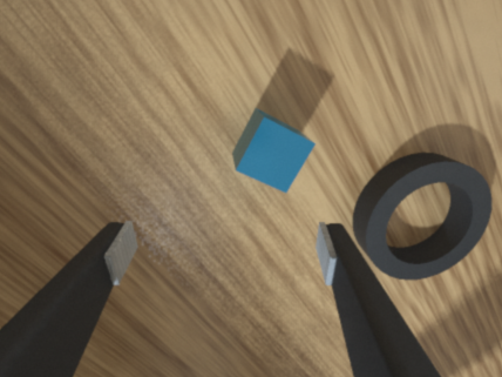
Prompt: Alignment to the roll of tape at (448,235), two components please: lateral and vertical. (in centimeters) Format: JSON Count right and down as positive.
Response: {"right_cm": 18.3, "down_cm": 9.9}

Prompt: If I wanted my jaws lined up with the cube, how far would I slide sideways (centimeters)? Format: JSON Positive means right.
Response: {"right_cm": 2.1}

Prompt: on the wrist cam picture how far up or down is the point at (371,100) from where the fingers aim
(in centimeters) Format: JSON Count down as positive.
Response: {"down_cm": -1.8}

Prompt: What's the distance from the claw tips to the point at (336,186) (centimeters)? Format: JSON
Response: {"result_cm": 14.8}

